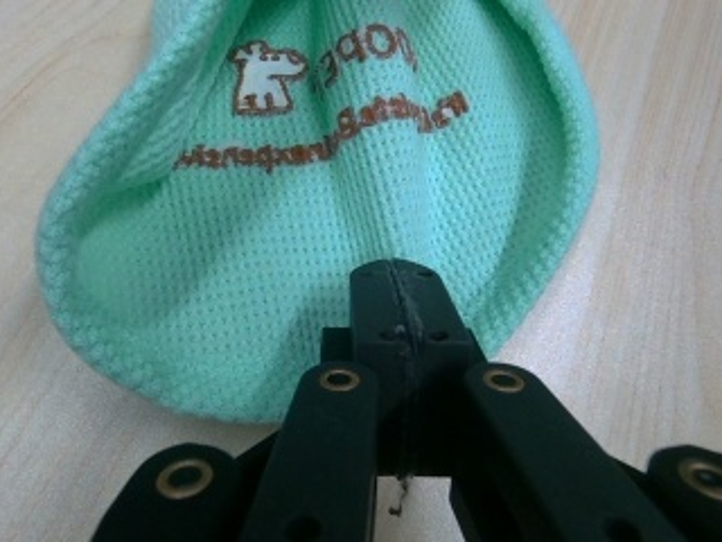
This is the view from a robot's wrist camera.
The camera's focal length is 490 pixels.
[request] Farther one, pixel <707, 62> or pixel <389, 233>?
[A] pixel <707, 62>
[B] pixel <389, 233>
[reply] A
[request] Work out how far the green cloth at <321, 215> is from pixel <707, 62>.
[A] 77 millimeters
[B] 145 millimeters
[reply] B
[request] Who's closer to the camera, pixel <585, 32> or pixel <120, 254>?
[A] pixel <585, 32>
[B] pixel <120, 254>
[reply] B
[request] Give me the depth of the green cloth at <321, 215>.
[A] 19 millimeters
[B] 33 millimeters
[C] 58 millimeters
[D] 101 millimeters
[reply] D
